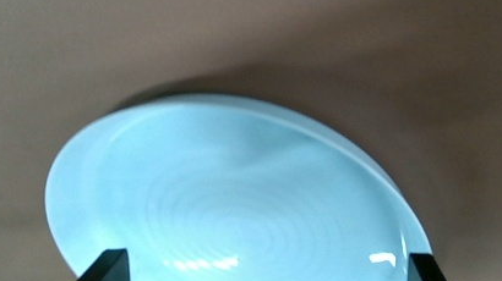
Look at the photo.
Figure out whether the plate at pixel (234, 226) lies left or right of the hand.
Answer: Left.
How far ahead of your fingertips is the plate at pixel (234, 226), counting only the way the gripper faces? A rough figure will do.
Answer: 3 inches.
